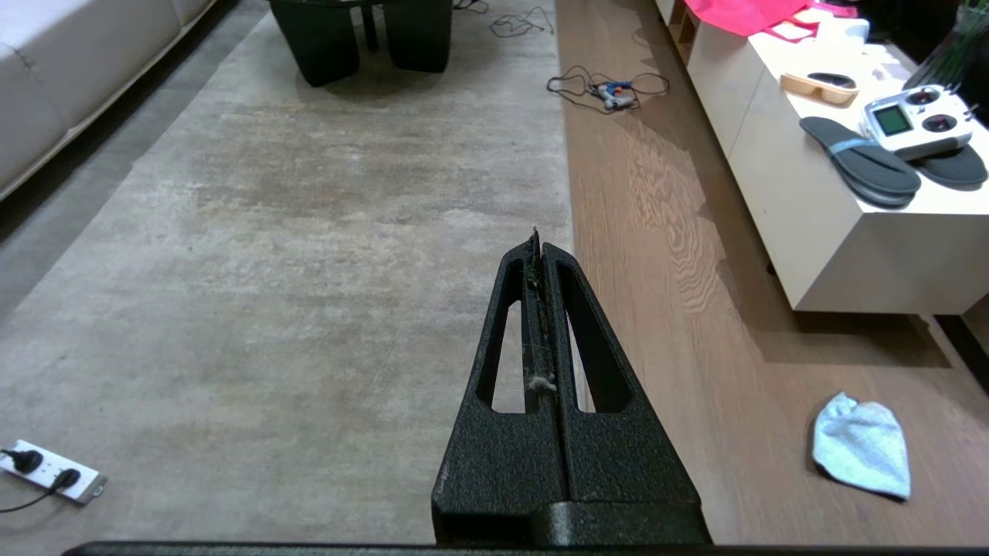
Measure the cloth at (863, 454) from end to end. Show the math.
Physical size: about 18.1 cm
Edge pixels: (854, 487), (878, 403)
Size in the image = sqrt((878 - 854)^2 + (487 - 403)^2) = 87 px
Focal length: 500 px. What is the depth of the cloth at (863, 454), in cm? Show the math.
Depth = focal length * physical size / size in the image = 500 * 18.1 / 87 = 104.0 cm
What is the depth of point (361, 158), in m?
1.66
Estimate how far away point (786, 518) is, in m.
0.94
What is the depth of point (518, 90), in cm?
194.2
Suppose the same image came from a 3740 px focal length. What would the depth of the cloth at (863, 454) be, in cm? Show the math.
Depth = focal length * physical size / size in the image = 3740 * 18.1 / 87 = 778.1 cm
